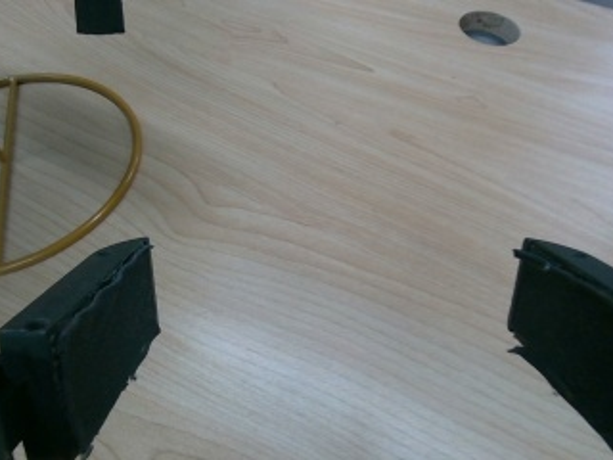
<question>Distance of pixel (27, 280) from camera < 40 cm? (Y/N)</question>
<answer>Y.</answer>
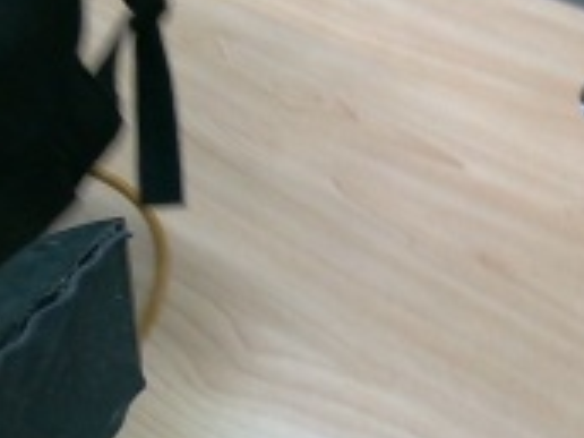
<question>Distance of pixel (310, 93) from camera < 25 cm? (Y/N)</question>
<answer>N.</answer>
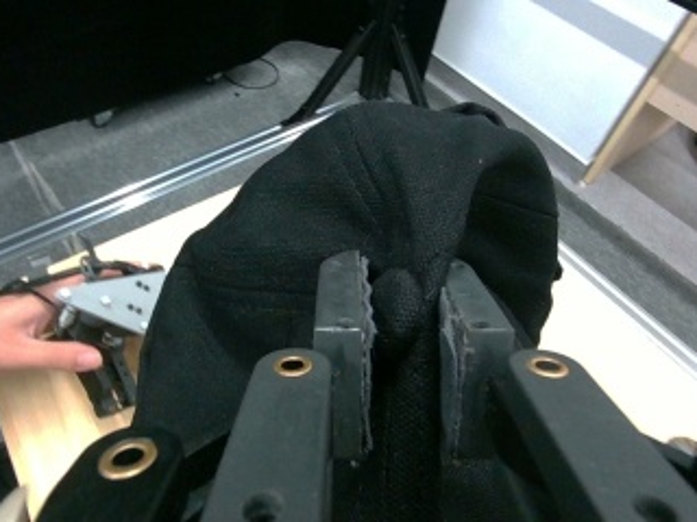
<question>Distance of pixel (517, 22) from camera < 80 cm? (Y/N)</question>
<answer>N.</answer>
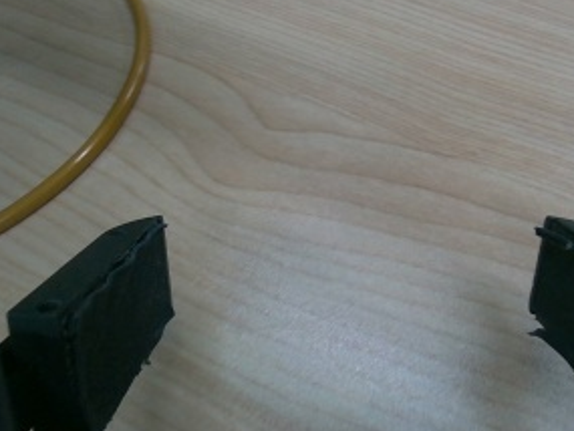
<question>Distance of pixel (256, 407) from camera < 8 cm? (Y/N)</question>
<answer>N.</answer>
